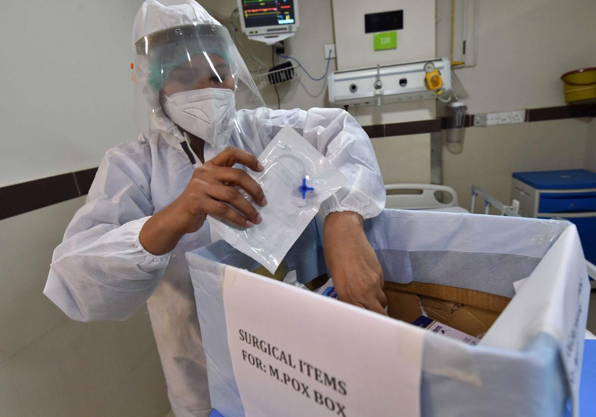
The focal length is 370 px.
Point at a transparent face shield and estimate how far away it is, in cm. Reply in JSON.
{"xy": [192, 84], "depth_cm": 72.7}
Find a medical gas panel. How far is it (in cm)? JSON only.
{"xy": [390, 84], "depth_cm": 152.2}
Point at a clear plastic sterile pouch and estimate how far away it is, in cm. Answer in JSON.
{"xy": [285, 199], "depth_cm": 58.7}
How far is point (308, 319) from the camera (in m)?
0.415
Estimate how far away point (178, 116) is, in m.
0.734
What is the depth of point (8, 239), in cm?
81.5
